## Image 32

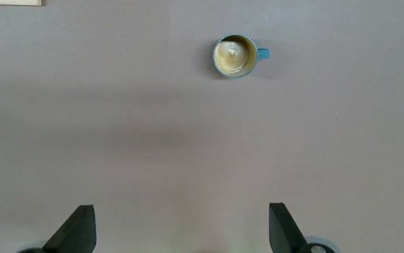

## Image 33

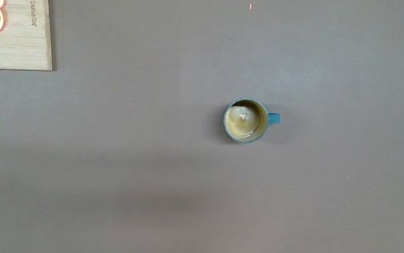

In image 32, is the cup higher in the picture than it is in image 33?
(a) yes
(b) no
(a) yes
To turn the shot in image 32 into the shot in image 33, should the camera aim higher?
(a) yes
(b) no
(a) yes
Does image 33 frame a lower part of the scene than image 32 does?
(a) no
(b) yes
(a) no
